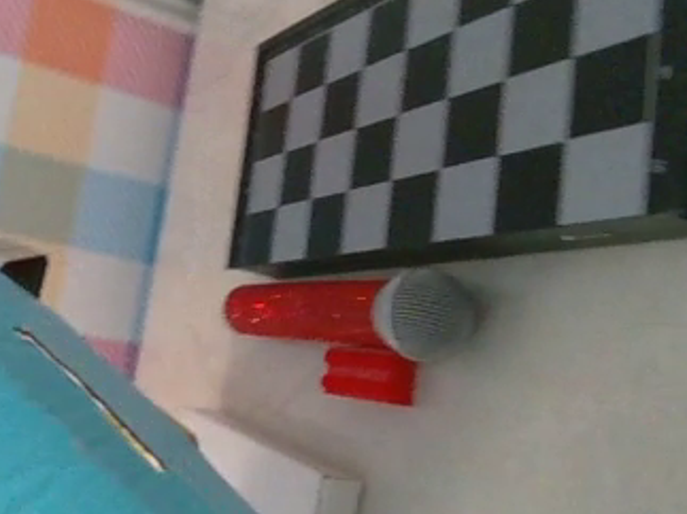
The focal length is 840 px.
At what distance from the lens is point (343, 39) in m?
0.561

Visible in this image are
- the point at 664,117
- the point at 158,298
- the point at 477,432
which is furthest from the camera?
the point at 158,298

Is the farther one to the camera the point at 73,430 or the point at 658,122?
the point at 658,122

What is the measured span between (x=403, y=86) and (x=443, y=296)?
0.428 feet

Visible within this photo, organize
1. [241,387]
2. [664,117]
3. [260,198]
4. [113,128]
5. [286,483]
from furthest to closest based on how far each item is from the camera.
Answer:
[113,128]
[241,387]
[260,198]
[286,483]
[664,117]

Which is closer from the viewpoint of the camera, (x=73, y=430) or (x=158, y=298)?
(x=73, y=430)

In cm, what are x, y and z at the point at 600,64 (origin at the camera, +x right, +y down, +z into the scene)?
(11.1, -8.4, 39.3)

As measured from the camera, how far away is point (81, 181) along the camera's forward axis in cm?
84.7

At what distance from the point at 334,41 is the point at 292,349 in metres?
0.217

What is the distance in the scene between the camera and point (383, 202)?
0.493 meters

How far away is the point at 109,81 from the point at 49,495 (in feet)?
2.677

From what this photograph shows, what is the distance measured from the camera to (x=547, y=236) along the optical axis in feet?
1.342

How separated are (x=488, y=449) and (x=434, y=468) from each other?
3.9cm

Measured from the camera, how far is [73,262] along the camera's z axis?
0.841 m

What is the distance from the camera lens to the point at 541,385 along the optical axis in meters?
0.431

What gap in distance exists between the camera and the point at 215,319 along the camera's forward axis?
0.710m

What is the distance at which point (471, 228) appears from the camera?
43.4 cm

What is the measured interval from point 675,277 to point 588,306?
0.144 feet

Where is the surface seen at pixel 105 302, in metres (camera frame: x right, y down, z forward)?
(-0.253, 0.048, 0.863)

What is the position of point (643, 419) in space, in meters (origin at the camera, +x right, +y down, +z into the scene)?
(0.129, 0.072, 0.386)

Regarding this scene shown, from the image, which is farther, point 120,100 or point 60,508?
point 120,100

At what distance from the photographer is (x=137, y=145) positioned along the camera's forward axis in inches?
34.81

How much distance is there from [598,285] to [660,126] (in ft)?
0.285
